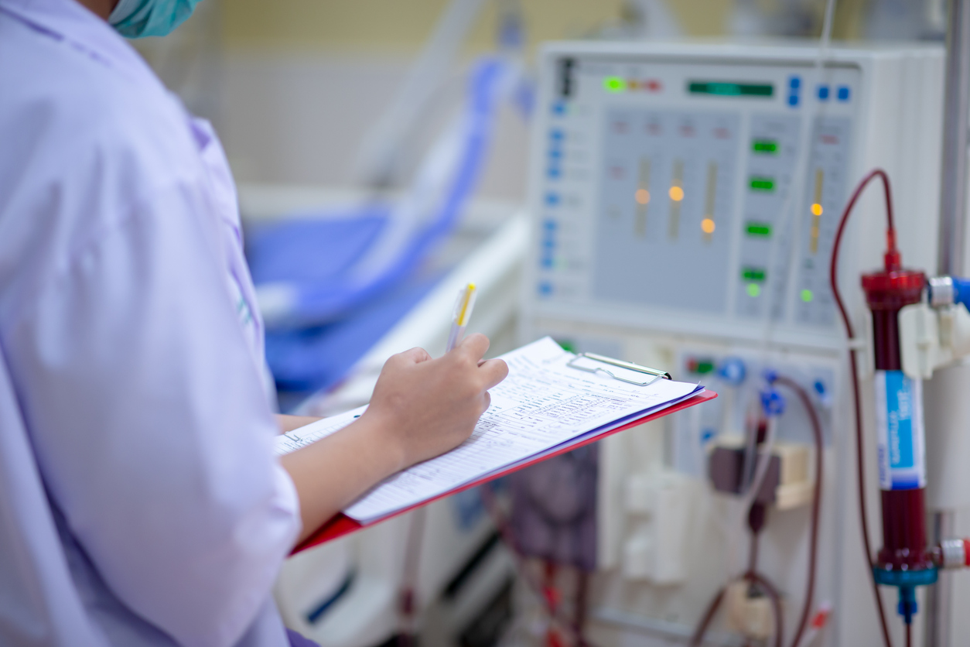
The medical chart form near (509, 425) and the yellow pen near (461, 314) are eighty-two millimetres apart.
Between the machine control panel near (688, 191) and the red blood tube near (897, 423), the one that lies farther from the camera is the machine control panel.
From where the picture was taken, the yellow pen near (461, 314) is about nine hundred thirty-two millimetres away.
